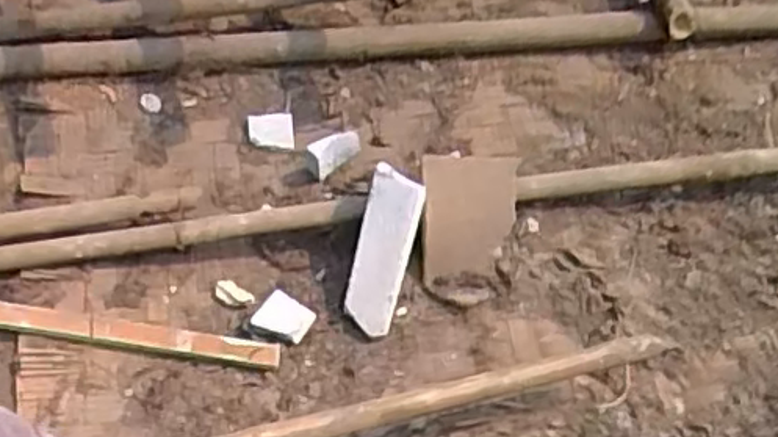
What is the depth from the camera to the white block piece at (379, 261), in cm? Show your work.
Edges: (402, 174), (363, 334)
True span across the view ≈ 25.2 cm
Apparent span = √((402 - 363)² + (334 - 174)²) = 165 px
Focal length ≈ 910 px
Distance from the camera = focal length × true span / apparent span = 910 × 25.2 / 165 = 139.0 cm
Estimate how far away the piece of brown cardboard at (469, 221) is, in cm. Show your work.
Edges: (469, 156), (469, 282)
True span across the view ≈ 20.0 cm
Apparent span = 282 - 156 = 126 px
Distance from the camera = focal length × true span / apparent span = 910 × 20.0 / 126 = 144.4 cm
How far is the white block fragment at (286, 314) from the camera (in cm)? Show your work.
Edges: (259, 305), (304, 337)
True span across the view ≈ 8.7 cm
Apparent span = √((304 - 259)² + (337 - 305)²) = 55 px
Distance from the camera = focal length × true span / apparent span = 910 × 8.7 / 55 = 143.9 cm
